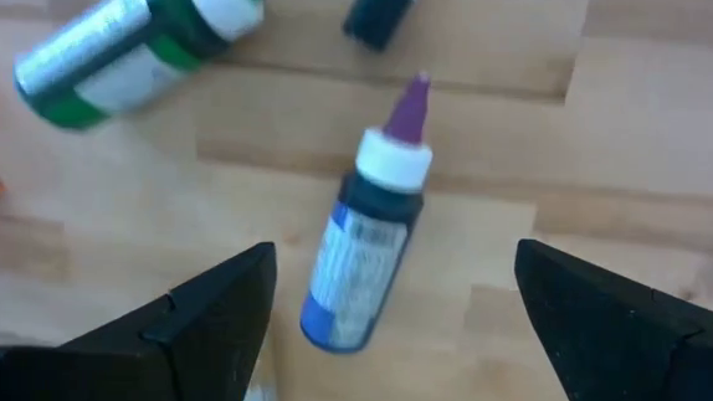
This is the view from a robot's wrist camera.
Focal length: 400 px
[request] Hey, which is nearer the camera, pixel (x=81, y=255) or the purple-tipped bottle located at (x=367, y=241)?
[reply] purple-tipped bottle located at (x=367, y=241)
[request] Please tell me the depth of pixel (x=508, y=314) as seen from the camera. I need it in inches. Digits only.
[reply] 7.7
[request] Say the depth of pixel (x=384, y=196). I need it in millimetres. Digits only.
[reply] 150
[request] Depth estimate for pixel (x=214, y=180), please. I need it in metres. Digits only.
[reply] 0.196
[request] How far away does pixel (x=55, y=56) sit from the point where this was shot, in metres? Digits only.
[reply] 0.151
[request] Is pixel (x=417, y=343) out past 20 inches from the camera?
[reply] No
